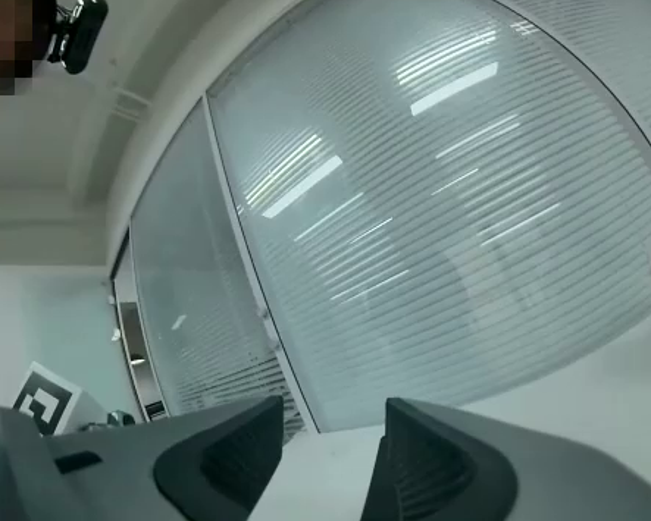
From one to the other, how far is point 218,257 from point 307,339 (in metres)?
0.453

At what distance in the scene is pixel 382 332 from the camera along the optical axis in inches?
18.61

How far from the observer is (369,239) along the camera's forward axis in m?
0.509

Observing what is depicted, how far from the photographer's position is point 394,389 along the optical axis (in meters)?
0.442

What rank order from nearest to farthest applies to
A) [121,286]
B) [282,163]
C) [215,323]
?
[282,163], [215,323], [121,286]

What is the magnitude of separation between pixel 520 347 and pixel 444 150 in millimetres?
440

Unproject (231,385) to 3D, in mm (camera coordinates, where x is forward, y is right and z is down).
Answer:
(686, -343, 441)

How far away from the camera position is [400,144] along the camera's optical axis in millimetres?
491

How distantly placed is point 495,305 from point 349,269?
327mm

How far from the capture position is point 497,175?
1.258 feet

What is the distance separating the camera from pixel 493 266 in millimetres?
378

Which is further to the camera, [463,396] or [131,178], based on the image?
[131,178]

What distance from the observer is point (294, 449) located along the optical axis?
446 millimetres

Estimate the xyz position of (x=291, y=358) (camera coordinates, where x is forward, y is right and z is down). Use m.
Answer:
(0.565, -0.094, 0.268)

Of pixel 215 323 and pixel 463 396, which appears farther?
pixel 215 323

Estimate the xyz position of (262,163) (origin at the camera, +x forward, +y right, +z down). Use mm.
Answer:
(699, -204, -320)

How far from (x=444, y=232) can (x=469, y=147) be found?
200 millimetres

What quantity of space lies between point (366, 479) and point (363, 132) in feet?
2.433

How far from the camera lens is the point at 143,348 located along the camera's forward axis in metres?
1.524

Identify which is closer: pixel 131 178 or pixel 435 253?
pixel 435 253

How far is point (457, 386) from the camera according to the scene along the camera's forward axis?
0.379 meters

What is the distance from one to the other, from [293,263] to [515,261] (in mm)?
518

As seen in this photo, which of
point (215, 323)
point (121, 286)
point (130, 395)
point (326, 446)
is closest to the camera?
point (326, 446)
